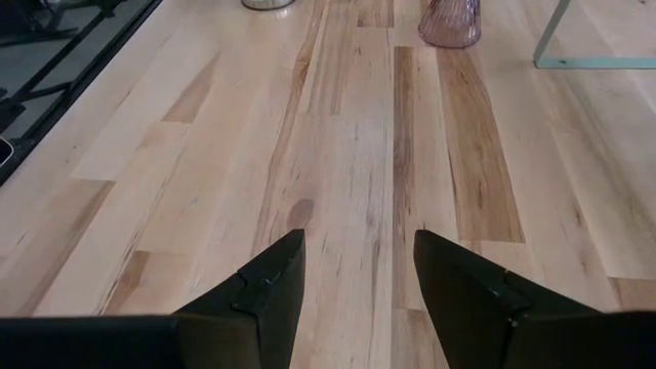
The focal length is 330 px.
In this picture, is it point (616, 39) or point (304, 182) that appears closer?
point (304, 182)

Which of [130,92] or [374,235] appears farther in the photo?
[130,92]

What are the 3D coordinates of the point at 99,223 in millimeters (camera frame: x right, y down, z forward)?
(-174, 29, 244)

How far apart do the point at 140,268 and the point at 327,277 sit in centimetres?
12.6

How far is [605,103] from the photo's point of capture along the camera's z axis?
0.297m

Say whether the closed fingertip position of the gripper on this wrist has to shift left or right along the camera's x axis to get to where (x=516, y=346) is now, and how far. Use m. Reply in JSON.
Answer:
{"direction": "right", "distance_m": 0.022}

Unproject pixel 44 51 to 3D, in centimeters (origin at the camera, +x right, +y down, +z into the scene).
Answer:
(-185.3, -85.1, 210.3)

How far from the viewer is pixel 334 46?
0.370 m

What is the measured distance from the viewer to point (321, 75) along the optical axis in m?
0.340

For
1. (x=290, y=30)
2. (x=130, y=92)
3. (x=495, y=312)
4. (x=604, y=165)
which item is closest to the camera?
(x=495, y=312)

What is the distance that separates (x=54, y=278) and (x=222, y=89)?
20.9cm

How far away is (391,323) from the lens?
195mm

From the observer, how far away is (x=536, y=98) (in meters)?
0.305

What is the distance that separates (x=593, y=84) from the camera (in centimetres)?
31.3

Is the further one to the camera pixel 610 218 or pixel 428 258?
pixel 610 218

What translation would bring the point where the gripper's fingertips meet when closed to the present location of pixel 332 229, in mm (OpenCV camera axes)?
(-11, 13, 125)

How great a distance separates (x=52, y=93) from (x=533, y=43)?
50.6 cm

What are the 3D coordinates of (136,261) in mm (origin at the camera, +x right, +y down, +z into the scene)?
(-135, 53, 225)

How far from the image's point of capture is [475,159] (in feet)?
0.872

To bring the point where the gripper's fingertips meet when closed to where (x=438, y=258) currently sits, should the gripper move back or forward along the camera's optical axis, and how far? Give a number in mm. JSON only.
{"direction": "back", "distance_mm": 23}

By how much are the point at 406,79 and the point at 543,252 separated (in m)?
0.199

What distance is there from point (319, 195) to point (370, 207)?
40 mm

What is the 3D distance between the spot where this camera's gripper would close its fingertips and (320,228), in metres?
0.128

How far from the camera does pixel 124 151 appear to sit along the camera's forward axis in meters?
0.287

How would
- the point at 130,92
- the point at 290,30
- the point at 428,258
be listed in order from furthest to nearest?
the point at 290,30 > the point at 130,92 > the point at 428,258

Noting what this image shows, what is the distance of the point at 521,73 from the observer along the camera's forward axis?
329 mm

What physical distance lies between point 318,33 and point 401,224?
266mm
